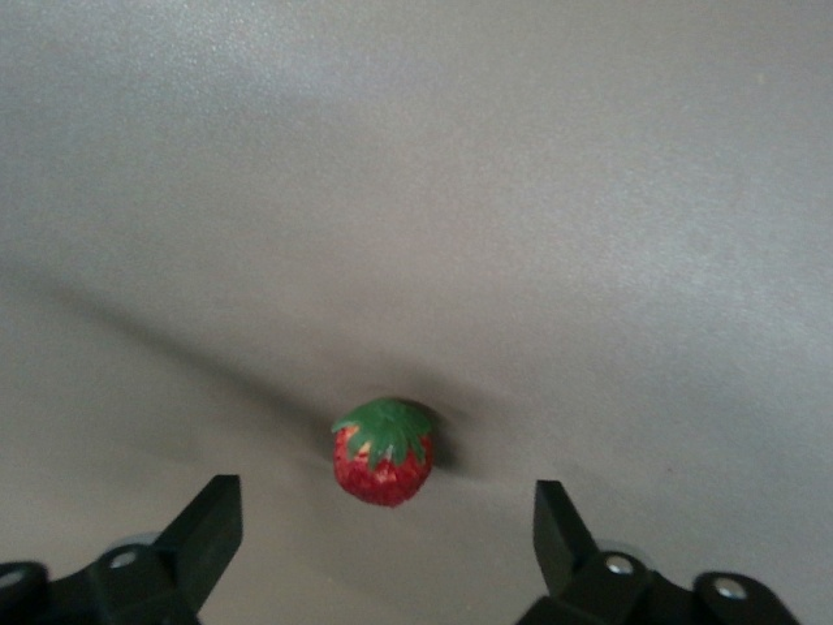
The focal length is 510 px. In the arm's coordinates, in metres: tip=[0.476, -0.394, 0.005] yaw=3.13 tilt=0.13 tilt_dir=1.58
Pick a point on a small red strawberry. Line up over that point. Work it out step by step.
Small red strawberry: at (383, 458)
Spot straight below the gripper: (390, 491)
Gap right in the image ≈ 0.000 m
Gap up in the image ≈ 0.025 m
Image right, in the arm's axes = (cos(yaw), sin(yaw)) = (cos(3.13), sin(3.13)) = (-1.000, 0.012)
Image up, in the arm's axes = (-sin(yaw), cos(yaw)) = (-0.012, -1.000)
Move = gap right · image right + gap up · image up = 0.000 · (-1.000, 0.012) + 0.025 · (-0.012, -1.000) = (0.000, -0.025) m
Goal = tip + move = (0.476, -0.394) + (0.000, -0.025) = (0.476, -0.419) m
Distance to move = √(0.000² + (-0.025)²) = 0.025 m
Already lined up (within 0.02 m)? 0.025 ≥ 0.02, so no
